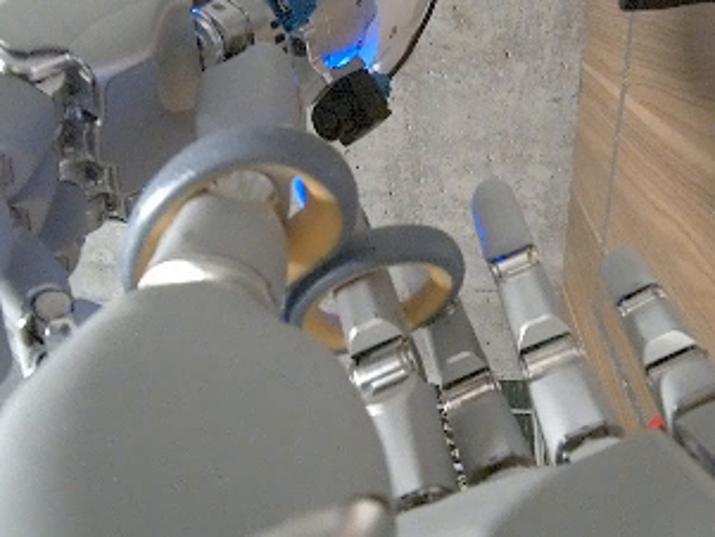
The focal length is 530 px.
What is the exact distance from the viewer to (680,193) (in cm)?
43.0

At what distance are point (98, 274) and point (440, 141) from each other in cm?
67.8

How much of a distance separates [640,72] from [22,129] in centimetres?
55.2

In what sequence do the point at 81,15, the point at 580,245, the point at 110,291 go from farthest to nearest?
the point at 110,291
the point at 580,245
the point at 81,15

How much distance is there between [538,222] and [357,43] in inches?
26.63

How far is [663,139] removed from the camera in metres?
0.472

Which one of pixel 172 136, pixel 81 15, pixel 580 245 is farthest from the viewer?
pixel 580 245

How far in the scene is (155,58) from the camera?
0.208 m

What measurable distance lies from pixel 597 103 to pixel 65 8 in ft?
2.170

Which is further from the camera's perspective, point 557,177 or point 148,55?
point 557,177

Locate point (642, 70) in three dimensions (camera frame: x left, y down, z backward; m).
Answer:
(-0.294, -0.186, -0.528)

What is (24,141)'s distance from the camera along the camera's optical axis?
0.174 metres

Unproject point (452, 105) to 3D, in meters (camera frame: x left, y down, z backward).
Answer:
(-0.156, -0.232, -0.852)

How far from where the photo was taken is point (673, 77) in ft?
1.474

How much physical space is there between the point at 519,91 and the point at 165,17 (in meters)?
0.712

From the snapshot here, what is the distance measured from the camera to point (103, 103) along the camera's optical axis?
197 millimetres

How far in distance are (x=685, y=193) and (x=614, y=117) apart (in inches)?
9.22

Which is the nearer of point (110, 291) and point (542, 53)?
point (542, 53)

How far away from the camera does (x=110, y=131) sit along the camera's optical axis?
0.208 m

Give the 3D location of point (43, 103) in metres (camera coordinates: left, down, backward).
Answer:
(0.092, -0.044, -0.182)

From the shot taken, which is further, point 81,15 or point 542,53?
point 542,53

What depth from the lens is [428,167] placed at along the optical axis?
89.4cm

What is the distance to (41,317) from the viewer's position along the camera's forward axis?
178mm
